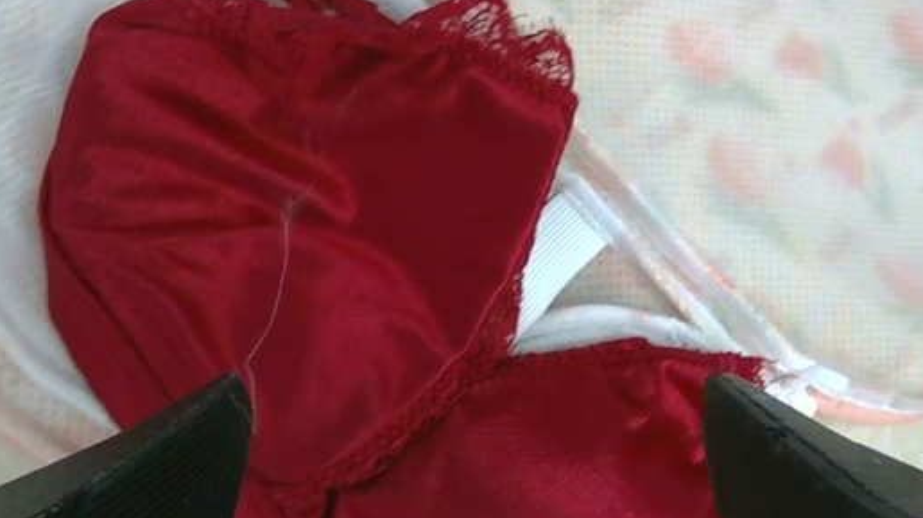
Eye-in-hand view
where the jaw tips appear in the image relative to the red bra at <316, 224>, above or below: below
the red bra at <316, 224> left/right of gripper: left
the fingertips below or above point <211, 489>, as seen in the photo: above
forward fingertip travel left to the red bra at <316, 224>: 7.2 cm
